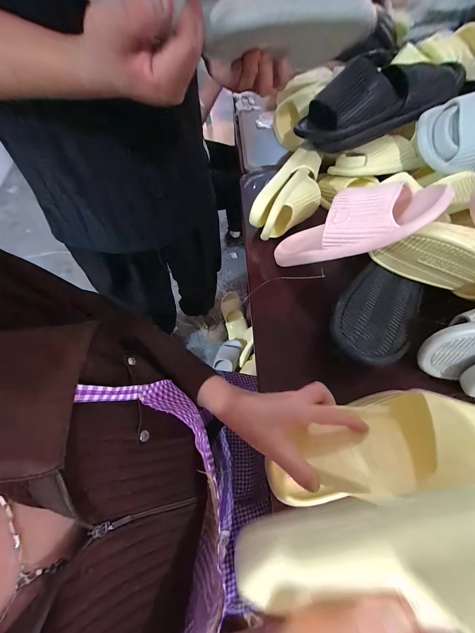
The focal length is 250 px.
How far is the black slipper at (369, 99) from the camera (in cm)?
46.1
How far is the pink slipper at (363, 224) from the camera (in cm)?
37.2
